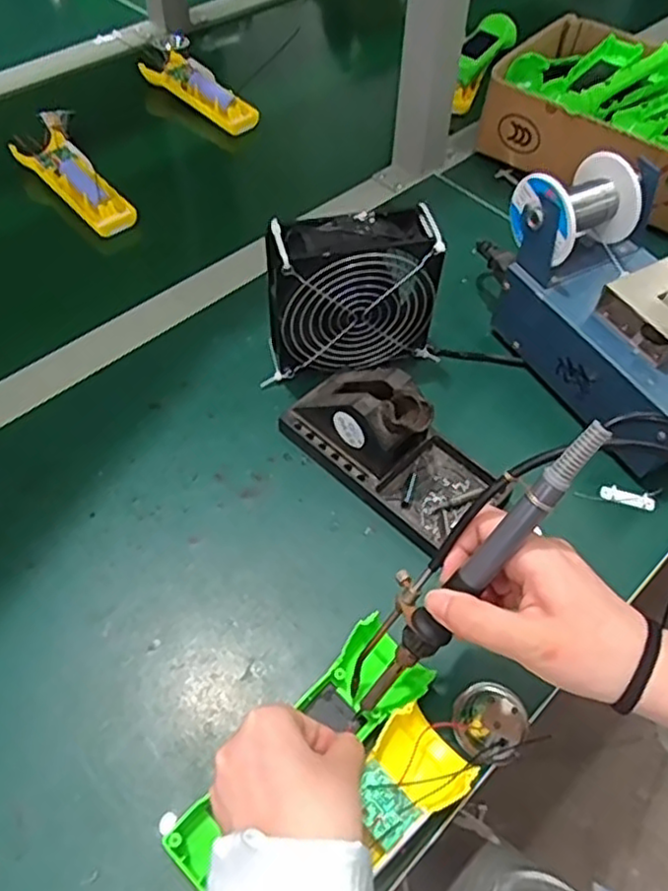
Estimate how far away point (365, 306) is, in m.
0.480
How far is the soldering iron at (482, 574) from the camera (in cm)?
33.1
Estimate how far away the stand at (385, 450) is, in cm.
46.7
